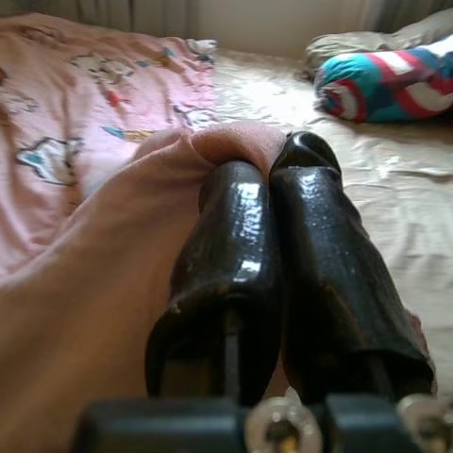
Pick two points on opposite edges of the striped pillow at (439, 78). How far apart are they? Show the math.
Actual span ≈ 21.2 cm
Opposite edges: (434, 42), (444, 110)
Span in the image = √((444 - 434)² + (110 - 42)²) = 69 px
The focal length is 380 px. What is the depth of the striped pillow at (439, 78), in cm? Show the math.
Distance = focal length · actual span / span in the image = 380 · 21.2 / 69 = 116.8 cm
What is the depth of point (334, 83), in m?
1.092
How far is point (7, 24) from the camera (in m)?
1.110
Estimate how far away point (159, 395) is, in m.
0.079
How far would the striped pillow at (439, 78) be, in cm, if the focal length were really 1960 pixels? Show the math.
Distance = focal length · actual span / span in the image = 1960 · 21.2 / 69 = 602.2 cm
